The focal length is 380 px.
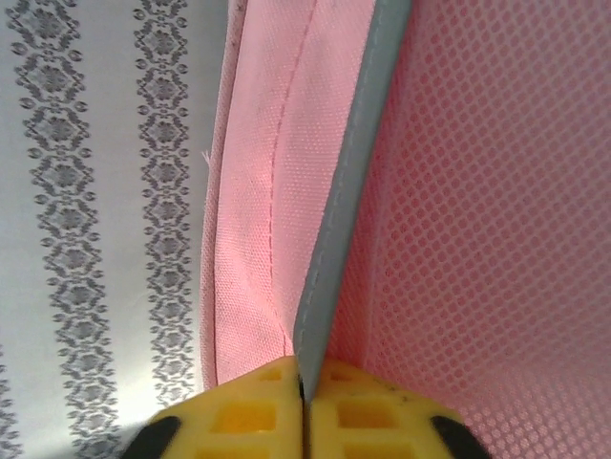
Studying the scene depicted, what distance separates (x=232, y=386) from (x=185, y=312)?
626mm

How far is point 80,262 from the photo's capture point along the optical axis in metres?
0.539

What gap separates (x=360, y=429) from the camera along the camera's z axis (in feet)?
0.201

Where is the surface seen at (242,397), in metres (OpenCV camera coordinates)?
(-0.012, 0.031, 0.071)

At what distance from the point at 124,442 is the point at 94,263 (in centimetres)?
35.5

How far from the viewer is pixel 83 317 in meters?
0.564

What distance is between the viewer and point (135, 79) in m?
0.507

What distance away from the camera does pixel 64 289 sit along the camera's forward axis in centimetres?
53.7

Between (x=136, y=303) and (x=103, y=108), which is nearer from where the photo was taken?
(x=103, y=108)

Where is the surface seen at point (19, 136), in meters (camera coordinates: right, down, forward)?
(-0.351, -0.119, 0.456)

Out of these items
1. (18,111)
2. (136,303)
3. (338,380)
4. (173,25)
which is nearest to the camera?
(338,380)

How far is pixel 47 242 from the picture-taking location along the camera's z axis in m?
0.507

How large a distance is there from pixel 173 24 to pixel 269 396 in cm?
57.1

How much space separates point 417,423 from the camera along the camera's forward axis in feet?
0.202

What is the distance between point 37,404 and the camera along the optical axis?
0.565 meters

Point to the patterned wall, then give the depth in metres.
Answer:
(85,190), 0.514 metres

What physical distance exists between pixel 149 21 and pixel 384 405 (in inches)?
22.61

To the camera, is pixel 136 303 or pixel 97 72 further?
pixel 136 303
